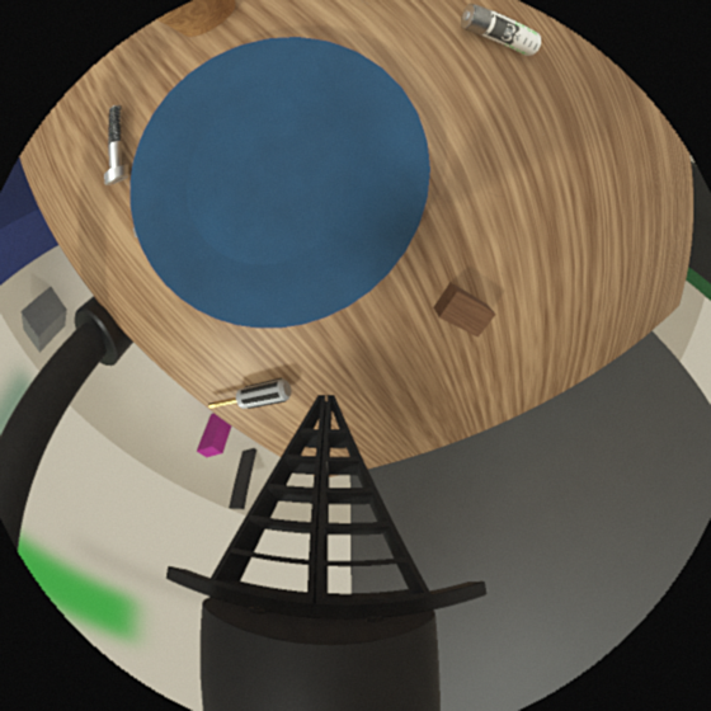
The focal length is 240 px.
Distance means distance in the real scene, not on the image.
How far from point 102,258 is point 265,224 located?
0.194m

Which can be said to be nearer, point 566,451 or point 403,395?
point 403,395

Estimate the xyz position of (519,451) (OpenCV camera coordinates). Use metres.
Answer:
(0.307, 0.179, 0.357)

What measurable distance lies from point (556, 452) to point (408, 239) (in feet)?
1.474

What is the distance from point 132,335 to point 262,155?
0.784 ft

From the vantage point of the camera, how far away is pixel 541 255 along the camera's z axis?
0.495ft

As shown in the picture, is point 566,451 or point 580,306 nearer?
point 580,306

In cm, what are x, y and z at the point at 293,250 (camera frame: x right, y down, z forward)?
(-4.2, -7.2, 15.3)

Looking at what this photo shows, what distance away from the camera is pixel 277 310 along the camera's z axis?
0.168m

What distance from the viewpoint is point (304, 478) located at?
2.210 m

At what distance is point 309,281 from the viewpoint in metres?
0.161

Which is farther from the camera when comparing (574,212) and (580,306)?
(580,306)

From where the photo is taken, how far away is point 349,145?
10.7 cm

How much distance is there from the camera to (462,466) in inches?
15.97

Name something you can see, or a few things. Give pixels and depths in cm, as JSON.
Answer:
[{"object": "plate", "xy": [279, 182], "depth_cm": 12.1}, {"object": "block", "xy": [464, 310], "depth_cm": 17.0}, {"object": "screwdriver", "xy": [259, 395], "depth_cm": 22.4}]

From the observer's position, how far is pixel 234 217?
0.133 m

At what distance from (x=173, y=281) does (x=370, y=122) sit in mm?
173

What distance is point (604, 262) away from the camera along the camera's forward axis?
0.142 m
